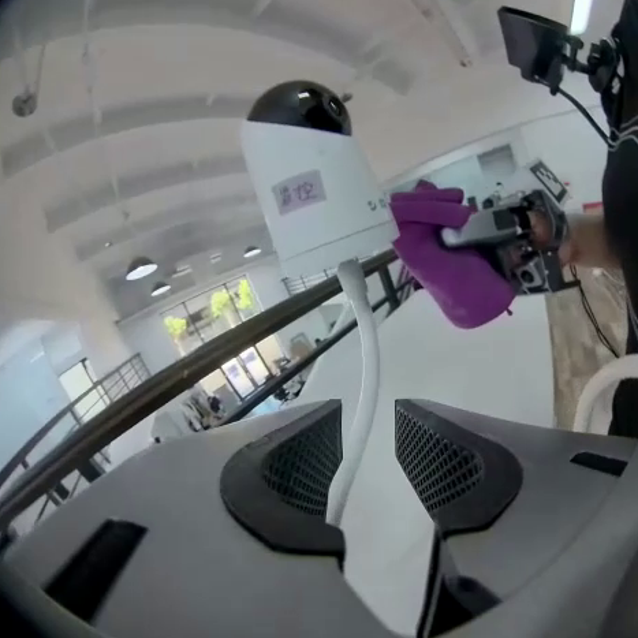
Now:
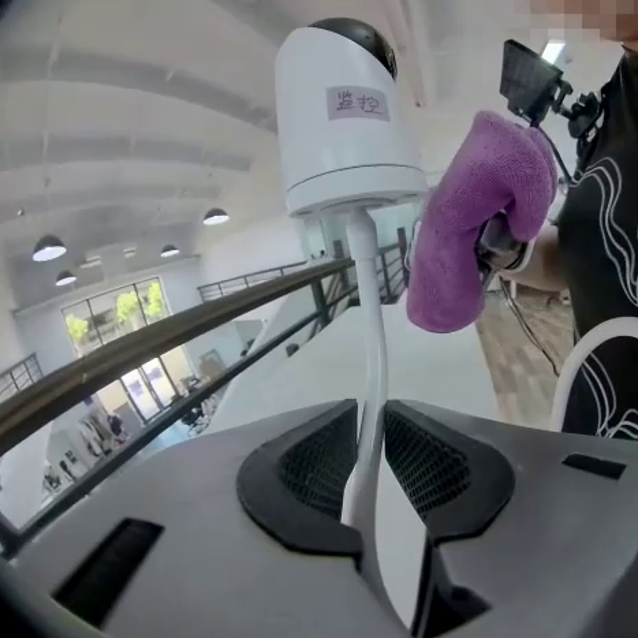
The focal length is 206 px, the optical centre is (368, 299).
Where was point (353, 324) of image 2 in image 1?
[418, 308]
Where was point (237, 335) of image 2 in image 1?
[320, 318]
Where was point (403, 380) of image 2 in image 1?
[465, 365]
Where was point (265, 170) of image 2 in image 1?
hidden
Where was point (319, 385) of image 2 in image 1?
[384, 368]
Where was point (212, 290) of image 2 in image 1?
[295, 282]
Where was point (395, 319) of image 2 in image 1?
hidden
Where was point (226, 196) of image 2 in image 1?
hidden
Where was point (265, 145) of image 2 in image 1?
hidden
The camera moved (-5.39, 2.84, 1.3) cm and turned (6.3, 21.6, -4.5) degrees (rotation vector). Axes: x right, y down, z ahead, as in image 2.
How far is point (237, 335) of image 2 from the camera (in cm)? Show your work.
Same point in image 1: (320, 318)
Lens distortion: too large to triangulate
Estimated depth ≈ 543.0 cm
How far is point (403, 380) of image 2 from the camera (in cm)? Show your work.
Same point in image 1: (465, 365)
Lens distortion: too large to triangulate
Estimated depth ≈ 47.6 cm
